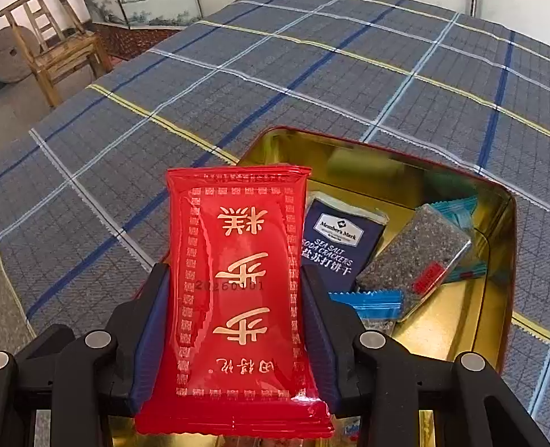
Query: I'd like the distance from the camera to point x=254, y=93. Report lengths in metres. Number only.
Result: 0.347
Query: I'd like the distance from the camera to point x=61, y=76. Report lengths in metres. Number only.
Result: 1.508
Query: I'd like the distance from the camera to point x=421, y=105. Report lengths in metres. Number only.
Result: 0.312
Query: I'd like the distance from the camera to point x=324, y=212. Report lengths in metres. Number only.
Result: 0.224
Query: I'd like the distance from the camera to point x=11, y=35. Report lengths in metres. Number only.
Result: 1.767
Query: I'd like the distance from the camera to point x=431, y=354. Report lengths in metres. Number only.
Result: 0.180
